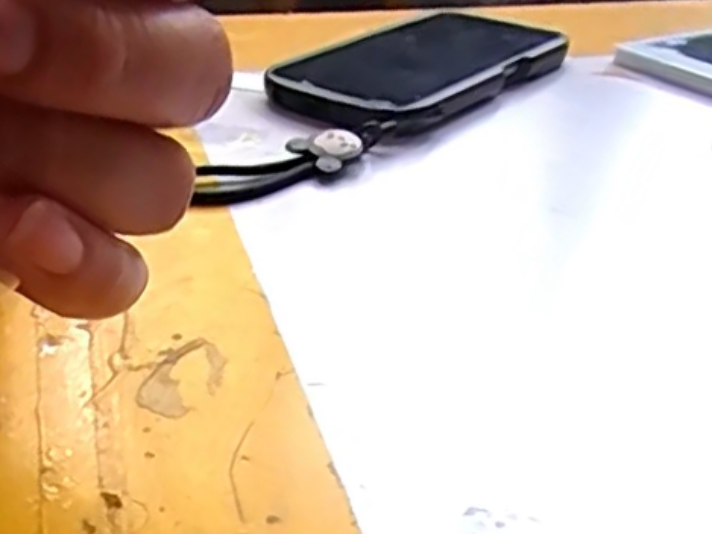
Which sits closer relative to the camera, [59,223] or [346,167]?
[59,223]

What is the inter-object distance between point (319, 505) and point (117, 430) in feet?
0.17

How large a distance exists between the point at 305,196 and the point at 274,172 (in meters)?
0.02

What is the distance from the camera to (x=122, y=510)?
0.17 m

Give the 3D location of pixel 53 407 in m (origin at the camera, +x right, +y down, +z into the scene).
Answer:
(-0.073, 0.033, 0.196)

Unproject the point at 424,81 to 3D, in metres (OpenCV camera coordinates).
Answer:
(0.027, -0.078, 0.384)

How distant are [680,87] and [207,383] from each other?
1.060 ft

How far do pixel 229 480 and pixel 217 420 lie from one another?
21mm

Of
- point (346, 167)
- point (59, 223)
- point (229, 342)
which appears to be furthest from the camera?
point (346, 167)

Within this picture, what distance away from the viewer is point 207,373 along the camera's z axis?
0.21m

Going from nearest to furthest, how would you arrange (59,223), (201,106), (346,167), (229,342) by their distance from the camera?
1. (59,223)
2. (201,106)
3. (229,342)
4. (346,167)

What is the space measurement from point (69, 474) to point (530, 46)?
339 millimetres

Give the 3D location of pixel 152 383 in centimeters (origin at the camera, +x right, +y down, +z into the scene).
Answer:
(-5.1, 2.9, 20.7)

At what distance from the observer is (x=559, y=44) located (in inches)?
17.90

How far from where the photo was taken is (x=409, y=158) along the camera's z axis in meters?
0.35

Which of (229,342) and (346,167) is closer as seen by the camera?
(229,342)

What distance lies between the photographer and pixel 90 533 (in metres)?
0.16

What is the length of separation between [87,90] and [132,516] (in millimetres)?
91

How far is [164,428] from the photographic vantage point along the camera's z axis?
0.630 feet

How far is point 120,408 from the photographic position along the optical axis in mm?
197

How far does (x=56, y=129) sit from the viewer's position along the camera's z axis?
0.12 m

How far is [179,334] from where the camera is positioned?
227mm

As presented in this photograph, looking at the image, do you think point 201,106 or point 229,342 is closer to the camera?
point 201,106
